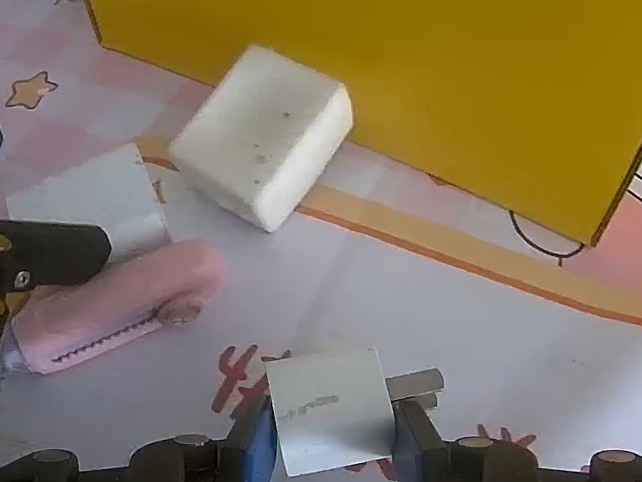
1. Does the white block located at column 276, row 119 surpass 2.4cm in width? (Y/N)
Y.
